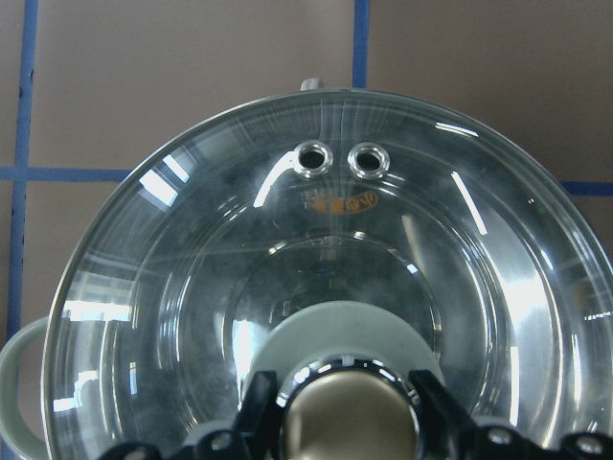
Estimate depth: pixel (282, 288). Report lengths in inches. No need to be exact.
8in from the camera.
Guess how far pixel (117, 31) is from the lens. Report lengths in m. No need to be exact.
Pixel (117, 31) sits about 0.32m away.
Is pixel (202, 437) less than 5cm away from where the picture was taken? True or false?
False
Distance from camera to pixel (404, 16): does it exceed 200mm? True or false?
True
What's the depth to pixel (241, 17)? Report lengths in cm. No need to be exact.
The depth is 32cm.
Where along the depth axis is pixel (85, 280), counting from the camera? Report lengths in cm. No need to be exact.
About 19cm from the camera.
